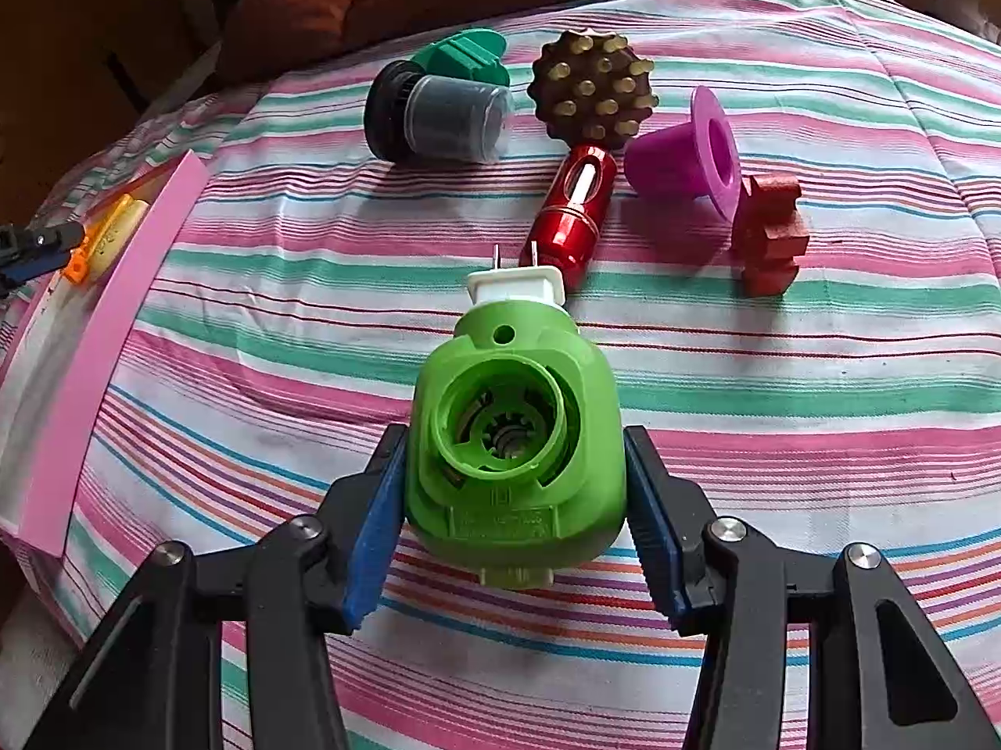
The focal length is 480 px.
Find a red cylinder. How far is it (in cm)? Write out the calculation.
Pixel: (573, 208)
Endpoints: (545, 198), (602, 225)
Size in the image = sqrt((602 - 545)^2 + (225 - 198)^2) = 63 px
True size: about 2.4 cm
Depth = focal length * true size / size in the image = 480 * 2.4 / 63 = 18.3 cm
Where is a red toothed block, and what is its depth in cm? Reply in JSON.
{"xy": [769, 231], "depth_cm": 13.7}
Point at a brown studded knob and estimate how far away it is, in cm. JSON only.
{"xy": [593, 87], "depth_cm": 20.2}
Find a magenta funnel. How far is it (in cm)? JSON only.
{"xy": [690, 153], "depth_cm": 16.8}
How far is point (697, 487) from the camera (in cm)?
8.9
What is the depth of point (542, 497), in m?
0.088
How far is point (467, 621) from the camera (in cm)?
11.6
